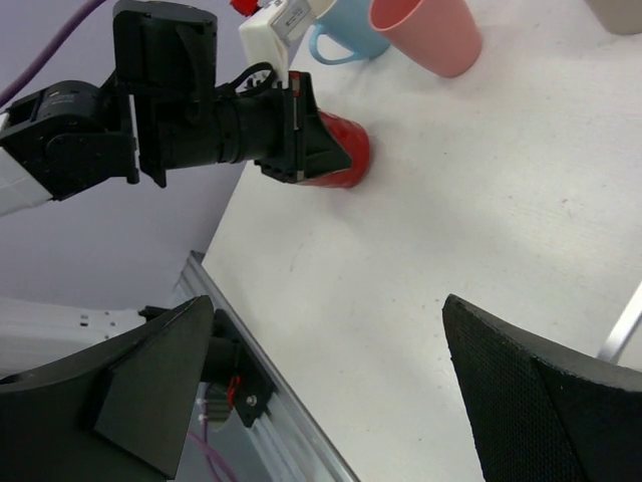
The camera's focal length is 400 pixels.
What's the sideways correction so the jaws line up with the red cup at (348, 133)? Right 0.023m.
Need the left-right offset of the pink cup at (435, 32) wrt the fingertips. Right 0.099m.
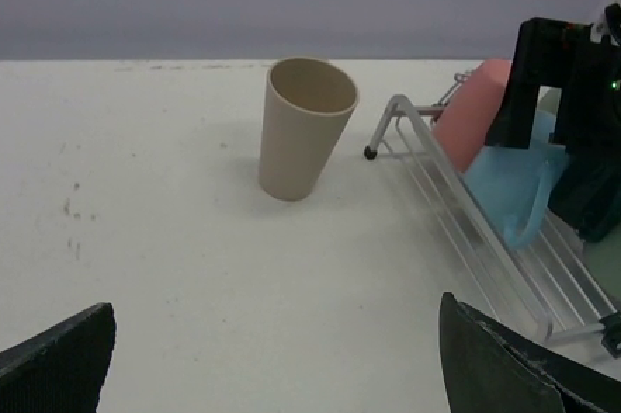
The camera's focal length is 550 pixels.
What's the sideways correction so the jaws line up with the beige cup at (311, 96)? Right 0.017m.
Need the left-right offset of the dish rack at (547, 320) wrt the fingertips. Right 0.203m.
